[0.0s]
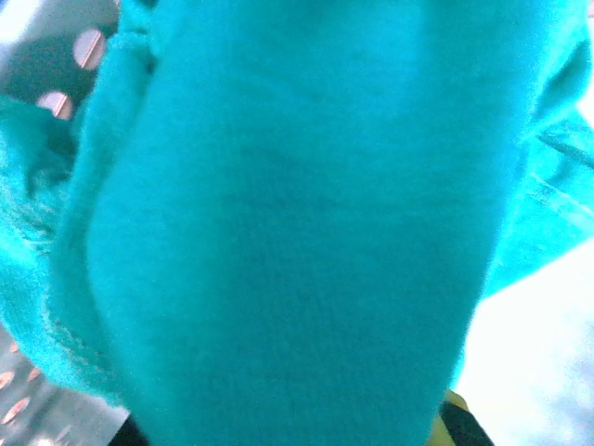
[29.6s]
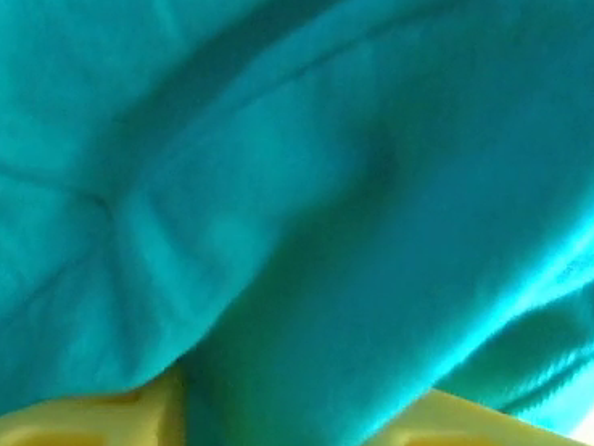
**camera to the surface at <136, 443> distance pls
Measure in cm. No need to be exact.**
The depth is 7 cm.

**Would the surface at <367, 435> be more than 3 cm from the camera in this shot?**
yes

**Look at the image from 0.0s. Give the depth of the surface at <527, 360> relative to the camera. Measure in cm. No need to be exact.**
Roughly 13 cm.

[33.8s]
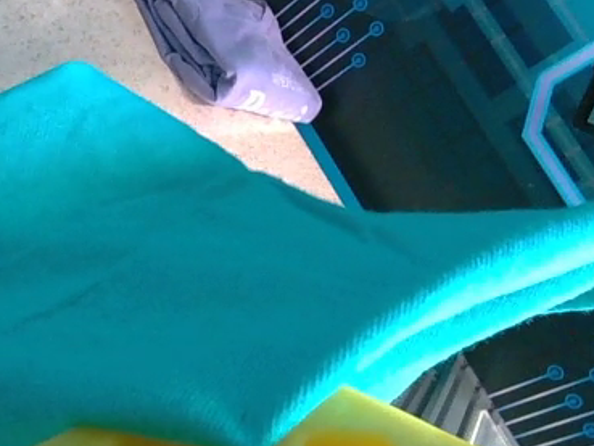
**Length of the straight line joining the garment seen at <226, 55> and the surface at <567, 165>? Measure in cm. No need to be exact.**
roughly 39 cm

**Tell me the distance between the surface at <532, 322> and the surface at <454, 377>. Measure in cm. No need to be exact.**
That's roughly 11 cm.

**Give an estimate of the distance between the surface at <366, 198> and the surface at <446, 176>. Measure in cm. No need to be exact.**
10 cm or so.

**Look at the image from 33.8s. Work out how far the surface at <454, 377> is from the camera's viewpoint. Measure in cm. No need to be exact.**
75 cm, roughly.

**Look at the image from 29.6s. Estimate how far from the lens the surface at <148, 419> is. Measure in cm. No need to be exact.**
The surface at <148, 419> sits about 7 cm away.

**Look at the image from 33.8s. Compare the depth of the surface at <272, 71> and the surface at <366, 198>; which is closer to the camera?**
The surface at <272, 71>, I think.

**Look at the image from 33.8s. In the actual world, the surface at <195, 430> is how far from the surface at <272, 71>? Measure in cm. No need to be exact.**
Around 60 cm.

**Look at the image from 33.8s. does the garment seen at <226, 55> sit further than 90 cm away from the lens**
no

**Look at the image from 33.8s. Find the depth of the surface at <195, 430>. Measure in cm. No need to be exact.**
Close to 7 cm.

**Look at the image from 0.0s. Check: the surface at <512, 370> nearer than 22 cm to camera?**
yes

